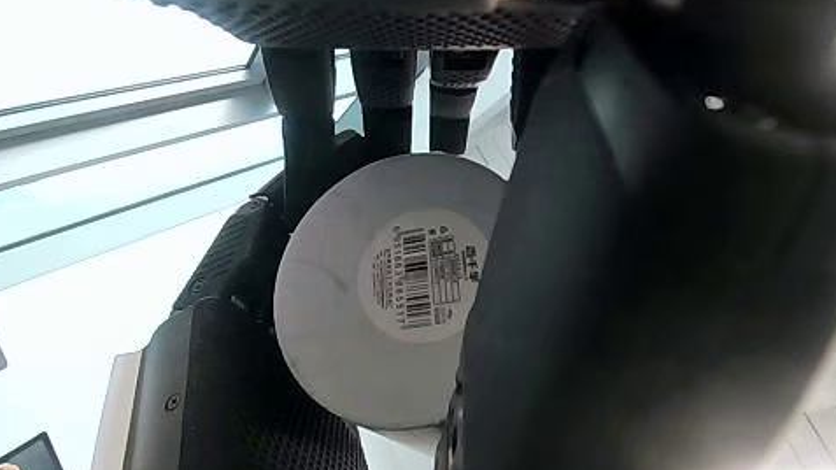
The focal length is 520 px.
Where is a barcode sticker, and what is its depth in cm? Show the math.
Position in the image: (425, 262)
Edges: (404, 339), (435, 211)
Size in pixels = √((435 - 404)² + (339 - 211)²) = 132 px
True size ≈ 2.7 cm
Depth = focal length · true size / size in pixels = 520 · 2.7 / 132 = 10.6 cm
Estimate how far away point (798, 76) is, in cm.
4.6
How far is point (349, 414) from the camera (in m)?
0.10
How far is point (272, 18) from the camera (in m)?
0.06
